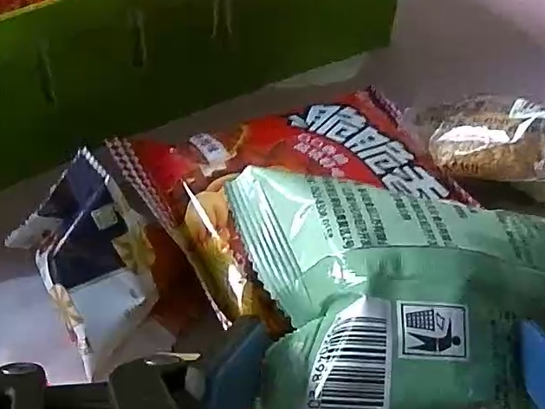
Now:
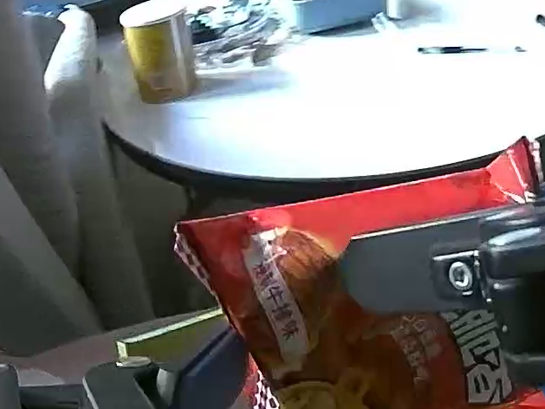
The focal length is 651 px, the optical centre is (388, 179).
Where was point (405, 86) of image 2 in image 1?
out of view
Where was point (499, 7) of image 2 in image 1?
out of view
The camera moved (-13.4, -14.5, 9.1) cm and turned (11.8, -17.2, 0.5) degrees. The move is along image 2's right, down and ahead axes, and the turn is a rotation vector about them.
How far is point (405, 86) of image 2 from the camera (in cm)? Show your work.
In image 1: out of view, so can't triangulate
Depth by eye ≈ 77.8 cm
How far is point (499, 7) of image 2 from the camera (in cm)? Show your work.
In image 1: out of view, so can't triangulate
Depth by eye ≈ 100.5 cm
